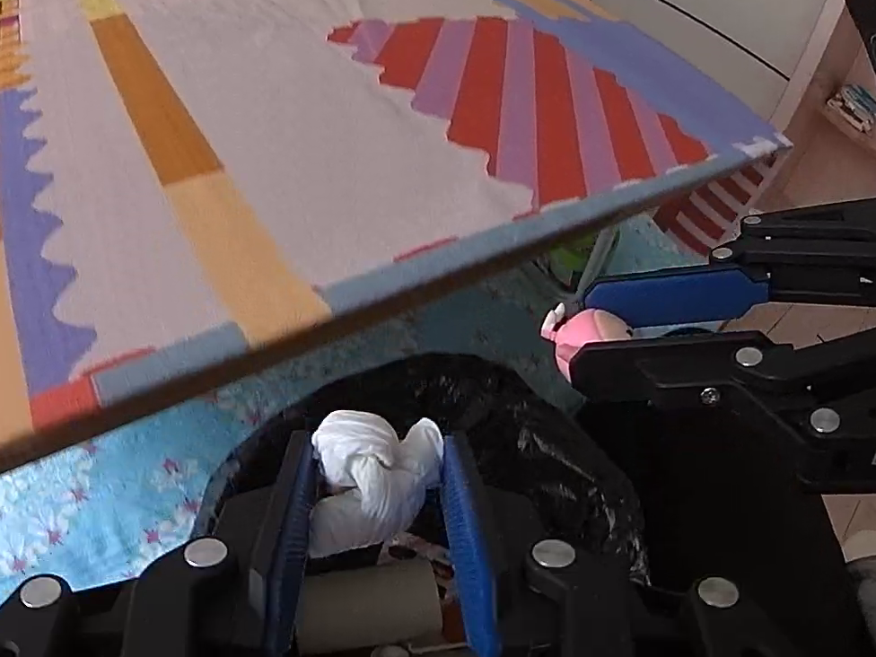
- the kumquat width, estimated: Kumquat not found
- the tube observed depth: 32 centimeters
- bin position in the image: column 595, row 470
